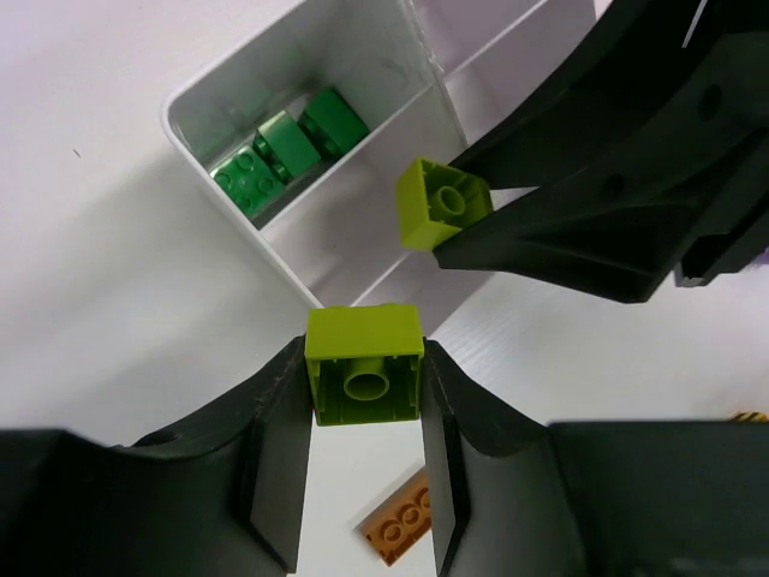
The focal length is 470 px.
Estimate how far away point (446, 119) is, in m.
0.202
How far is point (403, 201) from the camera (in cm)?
19.1
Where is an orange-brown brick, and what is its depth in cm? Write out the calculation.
Location: (401, 519)
Opposite edges: (388, 497), (422, 535)
Size in the image = √((422 - 388)² + (535 - 497)²) = 51 px
Actual size ≈ 3.5 cm
Depth = focal length · actual size / size in the image = 470 · 3.5 / 51 = 32.3 cm
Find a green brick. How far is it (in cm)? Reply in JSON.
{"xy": [364, 351], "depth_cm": 12.4}
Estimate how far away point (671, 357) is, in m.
0.394
